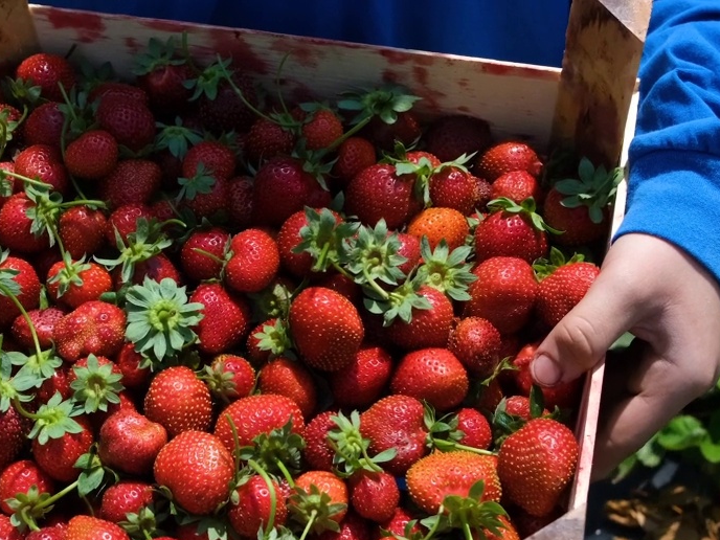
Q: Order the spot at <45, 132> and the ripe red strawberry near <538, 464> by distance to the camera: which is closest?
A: The ripe red strawberry near <538, 464>.
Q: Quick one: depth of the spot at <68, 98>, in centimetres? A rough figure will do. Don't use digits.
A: Eighty-nine centimetres.
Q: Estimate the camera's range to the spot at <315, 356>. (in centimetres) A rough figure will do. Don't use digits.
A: Seventy-nine centimetres.
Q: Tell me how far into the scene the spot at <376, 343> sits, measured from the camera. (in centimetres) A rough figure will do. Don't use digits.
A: Eighty-two centimetres.
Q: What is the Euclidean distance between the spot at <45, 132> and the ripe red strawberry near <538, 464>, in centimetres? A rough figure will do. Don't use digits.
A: Thirty-two centimetres.
